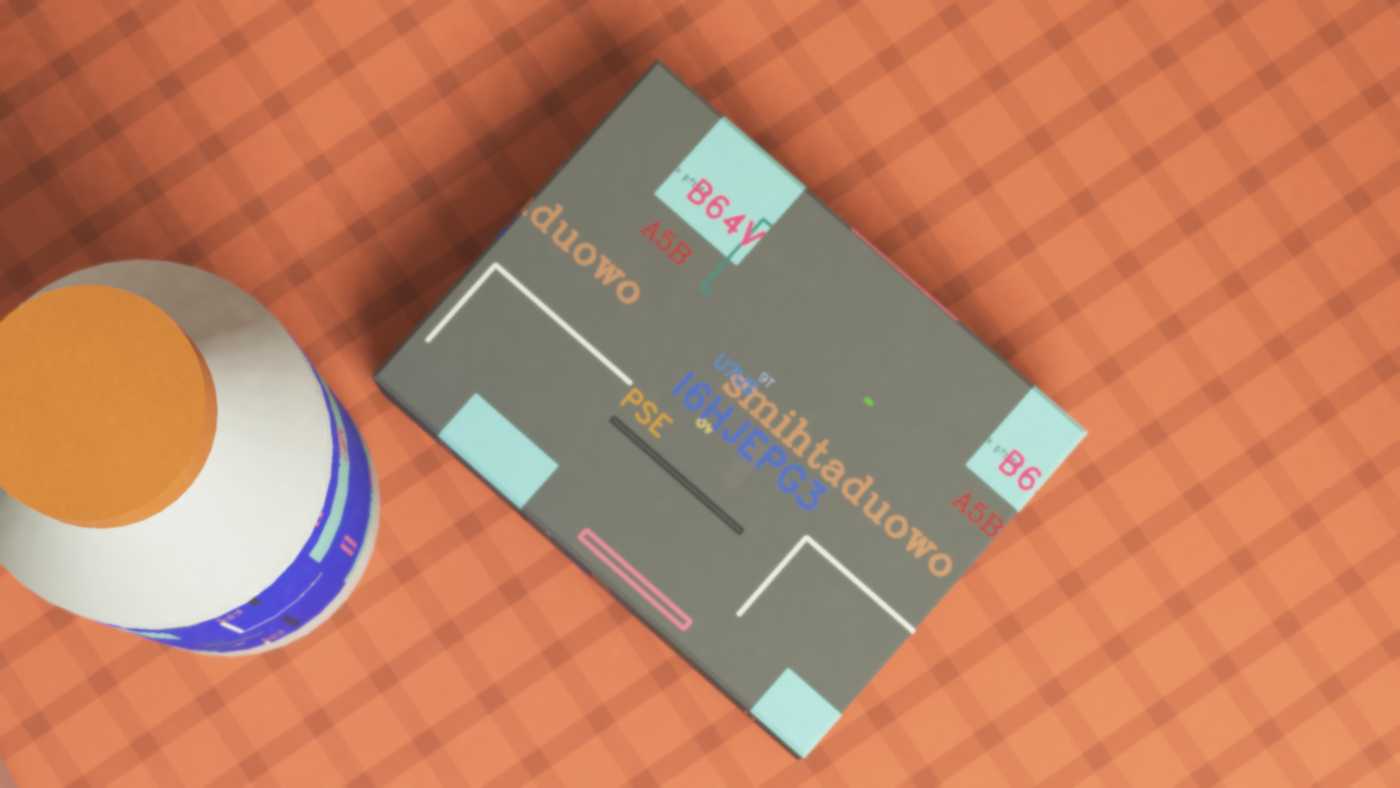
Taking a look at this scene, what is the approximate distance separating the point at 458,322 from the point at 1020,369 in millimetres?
98

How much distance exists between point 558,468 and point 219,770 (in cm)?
8.0

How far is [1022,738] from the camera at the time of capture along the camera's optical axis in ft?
1.94

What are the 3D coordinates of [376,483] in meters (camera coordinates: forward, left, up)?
(0.589, 0.054, -0.015)

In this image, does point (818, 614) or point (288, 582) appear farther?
point (818, 614)

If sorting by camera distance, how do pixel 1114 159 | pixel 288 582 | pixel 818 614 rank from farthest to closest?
pixel 1114 159
pixel 818 614
pixel 288 582

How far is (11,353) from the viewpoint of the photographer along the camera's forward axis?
442 millimetres

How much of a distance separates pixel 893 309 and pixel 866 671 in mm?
59

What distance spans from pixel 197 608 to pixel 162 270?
4.7 centimetres

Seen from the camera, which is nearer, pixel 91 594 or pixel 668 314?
pixel 91 594

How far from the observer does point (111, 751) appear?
23.12 inches

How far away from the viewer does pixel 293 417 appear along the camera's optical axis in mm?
481

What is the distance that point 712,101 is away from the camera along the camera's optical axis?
602mm

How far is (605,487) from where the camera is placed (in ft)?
1.86

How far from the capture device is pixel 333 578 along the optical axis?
556 millimetres

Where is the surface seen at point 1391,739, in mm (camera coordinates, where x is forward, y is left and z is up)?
(591, -117, -58)

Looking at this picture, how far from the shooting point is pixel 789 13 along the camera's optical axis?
0.60 metres

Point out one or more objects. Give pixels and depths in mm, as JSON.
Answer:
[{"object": "box", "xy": [728, 409], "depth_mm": 568}]
